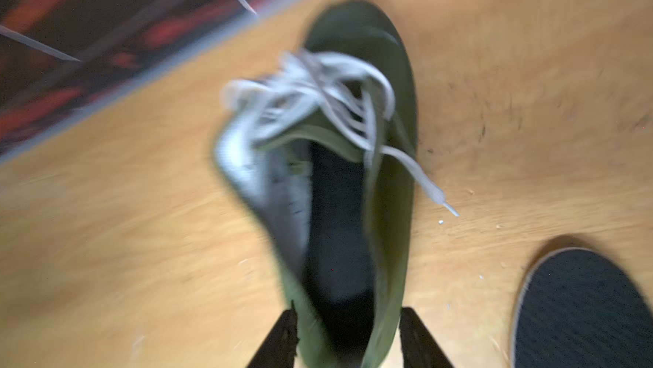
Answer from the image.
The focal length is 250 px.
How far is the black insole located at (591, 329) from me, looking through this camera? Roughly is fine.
146 mm from the camera.

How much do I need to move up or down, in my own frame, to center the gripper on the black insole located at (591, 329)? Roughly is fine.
A correction of 51 mm down.

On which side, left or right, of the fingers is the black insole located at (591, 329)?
I'd say right.

